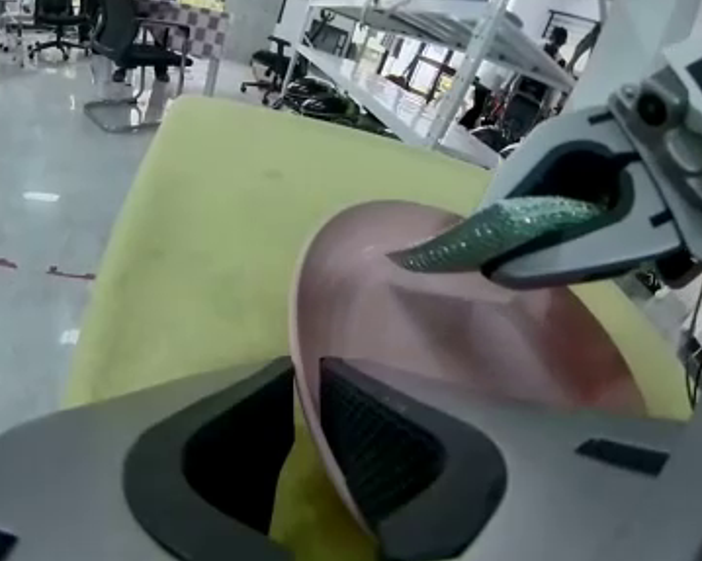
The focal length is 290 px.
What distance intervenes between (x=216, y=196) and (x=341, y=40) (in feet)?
19.698

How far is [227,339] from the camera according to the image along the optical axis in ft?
0.444

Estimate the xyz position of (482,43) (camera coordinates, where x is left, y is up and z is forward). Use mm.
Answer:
(-374, 598, 605)

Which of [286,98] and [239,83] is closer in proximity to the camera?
[286,98]

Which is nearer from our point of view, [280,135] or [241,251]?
[241,251]

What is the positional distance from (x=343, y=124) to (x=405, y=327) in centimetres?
204.4

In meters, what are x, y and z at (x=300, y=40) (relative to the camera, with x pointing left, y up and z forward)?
(0.368, 1.987, 1.916)

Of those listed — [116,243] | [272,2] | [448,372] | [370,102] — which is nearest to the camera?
[116,243]

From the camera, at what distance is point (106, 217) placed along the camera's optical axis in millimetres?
927

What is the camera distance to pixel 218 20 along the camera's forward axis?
1280mm

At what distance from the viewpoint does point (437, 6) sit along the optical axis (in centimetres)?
69.2

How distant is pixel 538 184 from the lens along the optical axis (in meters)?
0.157

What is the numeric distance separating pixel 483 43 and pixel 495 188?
0.758m

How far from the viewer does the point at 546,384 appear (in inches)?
7.31

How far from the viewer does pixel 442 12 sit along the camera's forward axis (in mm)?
681

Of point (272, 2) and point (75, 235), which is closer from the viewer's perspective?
point (75, 235)

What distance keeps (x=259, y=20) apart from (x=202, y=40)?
3455 mm

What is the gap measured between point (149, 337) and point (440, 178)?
43.5 cm

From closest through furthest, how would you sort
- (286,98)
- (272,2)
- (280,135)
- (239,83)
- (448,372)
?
(448,372)
(280,135)
(286,98)
(239,83)
(272,2)

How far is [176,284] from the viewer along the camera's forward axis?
137 mm

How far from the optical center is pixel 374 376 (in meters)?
0.101

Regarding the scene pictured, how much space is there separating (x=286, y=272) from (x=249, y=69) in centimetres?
474.6

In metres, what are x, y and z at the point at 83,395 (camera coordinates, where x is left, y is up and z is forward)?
(0.097, -0.049, 0.084)
